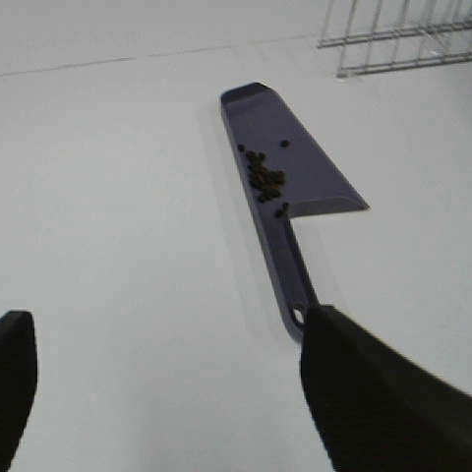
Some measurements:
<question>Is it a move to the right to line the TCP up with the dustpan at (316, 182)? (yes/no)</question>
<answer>yes</answer>
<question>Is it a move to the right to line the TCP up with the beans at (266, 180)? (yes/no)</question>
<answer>yes</answer>
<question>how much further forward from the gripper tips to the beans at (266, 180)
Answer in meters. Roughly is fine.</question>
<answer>about 0.39 metres</answer>
